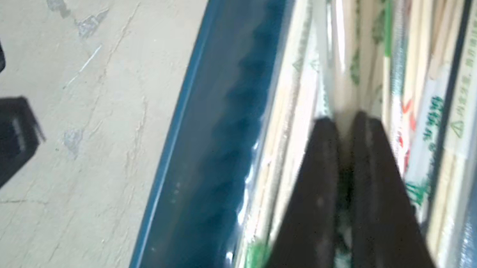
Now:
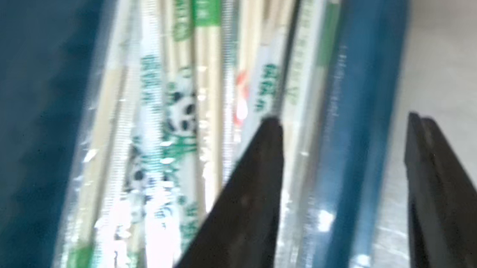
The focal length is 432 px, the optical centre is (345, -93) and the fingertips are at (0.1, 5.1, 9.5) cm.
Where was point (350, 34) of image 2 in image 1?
out of view
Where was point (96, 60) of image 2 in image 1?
[270, 76]
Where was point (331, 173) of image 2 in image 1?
out of view
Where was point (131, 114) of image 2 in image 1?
[304, 128]
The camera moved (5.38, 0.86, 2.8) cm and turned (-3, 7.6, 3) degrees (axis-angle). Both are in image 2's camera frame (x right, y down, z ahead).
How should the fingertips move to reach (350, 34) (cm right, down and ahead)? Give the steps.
In image 1: out of view, so can't triangulate
Estimated depth: about 20.4 cm
Right of the camera: about 0.2 cm
Down from the camera: about 5.6 cm
From the fingertips = (right, down, depth) - fingertips = (0.2, 5.6, 20.4) - (0.1, 5.1, 9.5) = (0.1, 0.5, 10.9) cm
Would closing now pinch that exact spot? no
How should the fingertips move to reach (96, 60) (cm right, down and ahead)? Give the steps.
In image 1: (270, 76)
Lens distortion: small
Corrected for the turn = (270, 76) rotated by (3, -7.6, -3) degrees = (220, 60)
Parallax in x = 220 - 96 = 124 px
Pixels from centre = 220 - 345 = -125 px
Depth = (focal length * move right - pixels from centre * move ahead) / parallax = (432 * 5.38 - (-125) * 2.8) / 124 = (2324.16 - (-350)) / 124 = 2674.16 / 124 = 21.6 cm
Right of the camera: about -12.5 cm
Down from the camera: about 7.1 cm
From the fingertips = (right, down, depth) - fingertips = (-12.5, 7.1, 21.6) - (0.1, 5.1, 9.5) = (-12.6, 2.0, 12.1) cm
Would closing now pinch that exact spot? no
